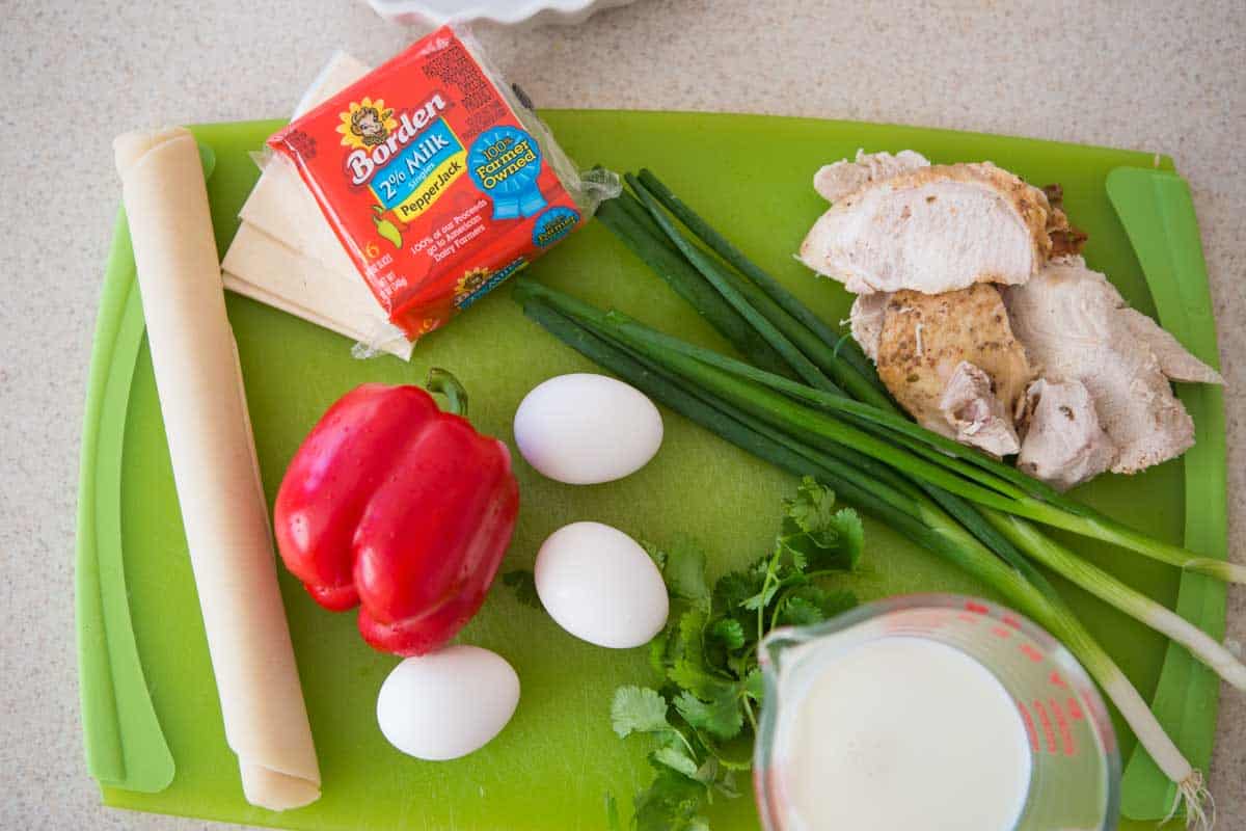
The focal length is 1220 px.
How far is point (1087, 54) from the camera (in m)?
0.529
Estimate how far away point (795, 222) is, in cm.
51.0
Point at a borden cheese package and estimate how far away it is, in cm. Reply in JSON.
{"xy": [435, 179], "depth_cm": 47.1}
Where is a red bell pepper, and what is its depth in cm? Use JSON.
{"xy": [399, 512], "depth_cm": 43.9}
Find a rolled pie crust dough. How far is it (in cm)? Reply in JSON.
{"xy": [218, 466], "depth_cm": 48.0}
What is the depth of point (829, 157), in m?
0.509
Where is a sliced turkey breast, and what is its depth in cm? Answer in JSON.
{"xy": [932, 232], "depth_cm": 47.4}
